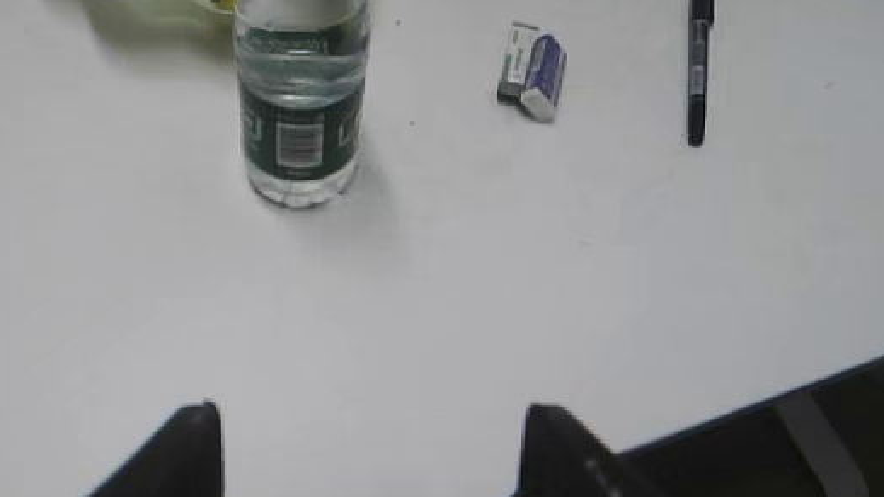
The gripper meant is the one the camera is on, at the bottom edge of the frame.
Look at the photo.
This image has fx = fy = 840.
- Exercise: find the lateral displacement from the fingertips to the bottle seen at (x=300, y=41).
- Left 25 mm.
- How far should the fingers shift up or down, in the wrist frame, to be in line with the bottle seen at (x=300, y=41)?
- Up 30 mm.
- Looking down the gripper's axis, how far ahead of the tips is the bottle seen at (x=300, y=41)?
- 237 mm.
